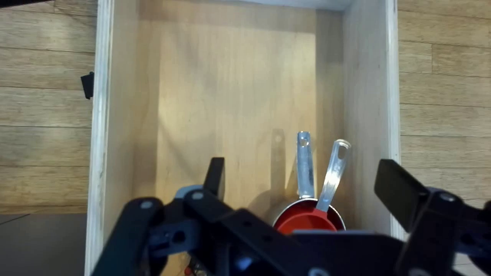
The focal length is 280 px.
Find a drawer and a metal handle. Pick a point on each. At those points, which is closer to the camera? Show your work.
Drawer: at (227, 74), depth ≈ 32.8 cm
Metal handle: at (336, 167), depth ≈ 28.8 cm
Comparison: 28.8 < 32.8
Answer: metal handle
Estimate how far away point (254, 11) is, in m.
0.340
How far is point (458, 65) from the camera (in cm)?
118.9
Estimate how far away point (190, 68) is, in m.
0.322
